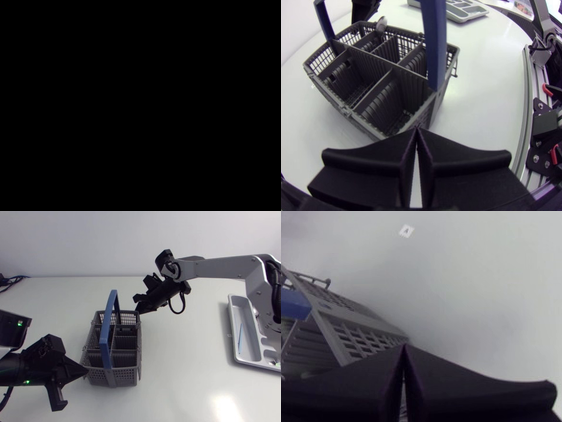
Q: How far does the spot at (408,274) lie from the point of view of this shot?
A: 23.7 cm
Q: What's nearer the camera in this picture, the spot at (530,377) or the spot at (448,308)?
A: The spot at (530,377)
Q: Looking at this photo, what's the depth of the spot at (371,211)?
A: 29.3 cm
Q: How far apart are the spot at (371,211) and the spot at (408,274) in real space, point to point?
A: 13.8 cm
